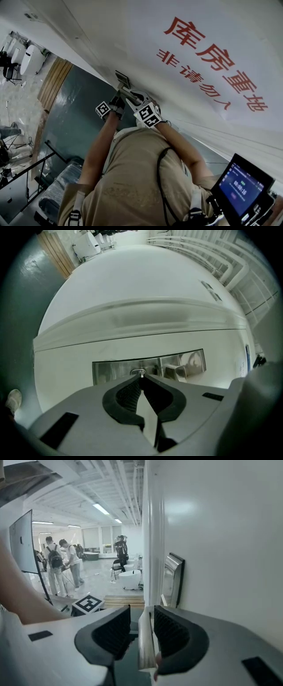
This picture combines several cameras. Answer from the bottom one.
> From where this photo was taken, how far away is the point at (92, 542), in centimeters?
410.7 centimeters
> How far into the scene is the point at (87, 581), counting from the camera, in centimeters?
322.2 centimeters
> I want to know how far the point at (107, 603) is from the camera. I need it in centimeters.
197.9 centimeters
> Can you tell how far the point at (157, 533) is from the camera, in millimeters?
269 millimeters
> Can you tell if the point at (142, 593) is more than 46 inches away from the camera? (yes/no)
yes
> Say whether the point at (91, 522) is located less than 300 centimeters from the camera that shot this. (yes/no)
no
